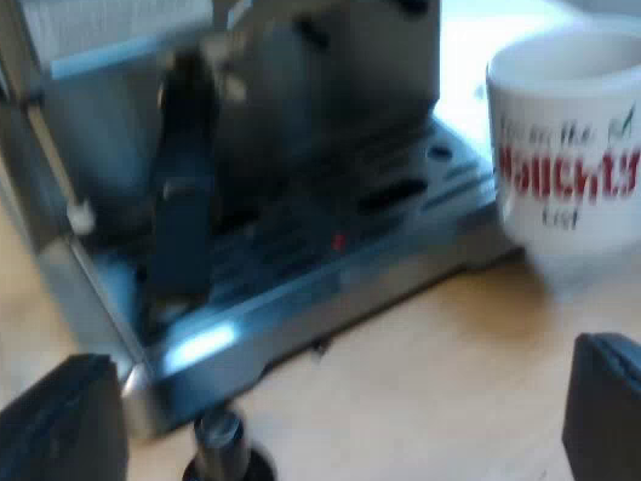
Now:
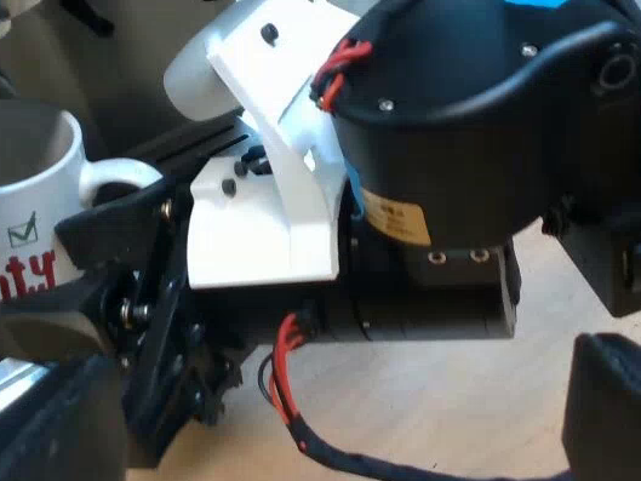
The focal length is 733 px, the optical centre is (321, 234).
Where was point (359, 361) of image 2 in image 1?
[516, 353]
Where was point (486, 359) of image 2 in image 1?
out of view
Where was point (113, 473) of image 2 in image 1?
on the gripper
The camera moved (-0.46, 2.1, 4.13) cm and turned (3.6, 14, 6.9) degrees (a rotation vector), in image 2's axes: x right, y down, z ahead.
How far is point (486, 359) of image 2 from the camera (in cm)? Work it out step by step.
Match in image 1: out of view, so can't triangulate
Depth ≈ 44.5 cm
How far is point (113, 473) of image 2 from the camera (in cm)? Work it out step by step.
Match in image 1: it moves with the camera, so can't triangulate
Depth ≈ 11.4 cm
